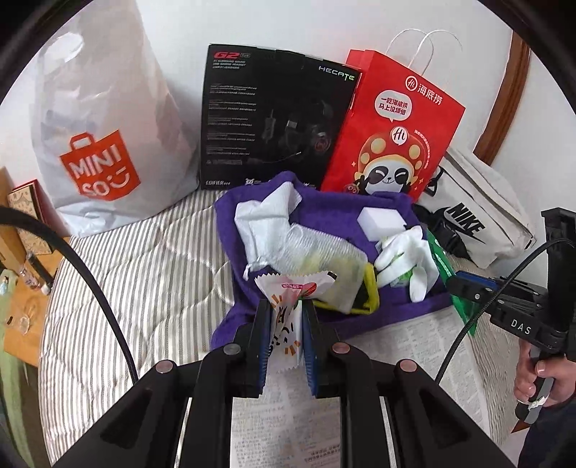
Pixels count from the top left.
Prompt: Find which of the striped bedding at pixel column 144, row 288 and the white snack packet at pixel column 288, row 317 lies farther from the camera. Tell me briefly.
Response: The striped bedding, I'd say.

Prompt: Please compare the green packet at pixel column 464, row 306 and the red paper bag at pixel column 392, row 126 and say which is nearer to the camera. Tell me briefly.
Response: Should be the green packet.

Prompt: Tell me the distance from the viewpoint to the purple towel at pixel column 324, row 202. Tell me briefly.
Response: 13.3 inches, roughly.

